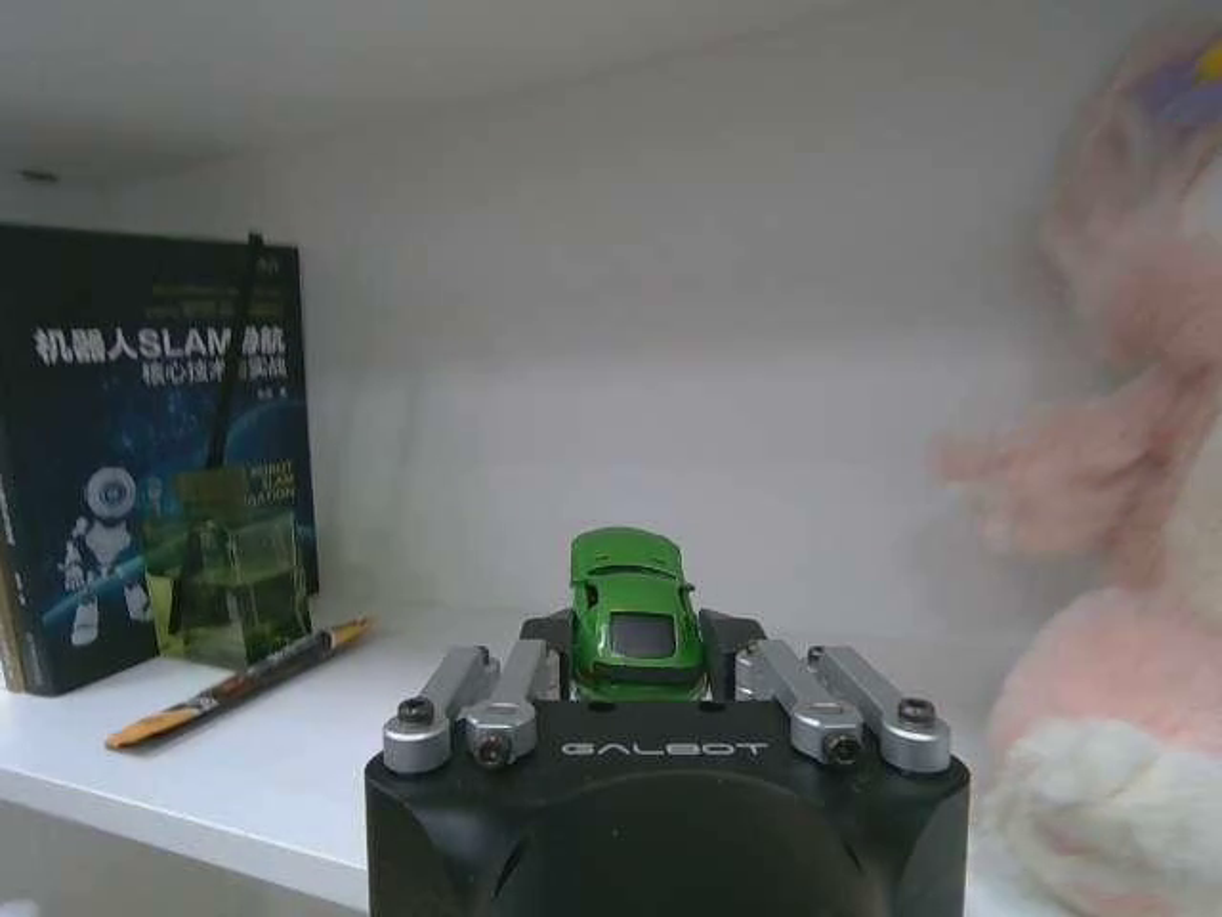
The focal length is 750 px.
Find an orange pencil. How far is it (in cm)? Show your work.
Location: (239, 679)
Edge pixels: (112, 750), (366, 623)
Span in the image = √((366 − 112)² + (750 − 623)²) = 284 px
Actual span ≈ 14.4 cm
Depth = focal length × actual span ÷ span in the image = 750 × 14.4 ÷ 284 = 38.0 cm
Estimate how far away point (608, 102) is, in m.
0.411
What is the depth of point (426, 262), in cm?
47.9
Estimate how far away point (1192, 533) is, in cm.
24.2
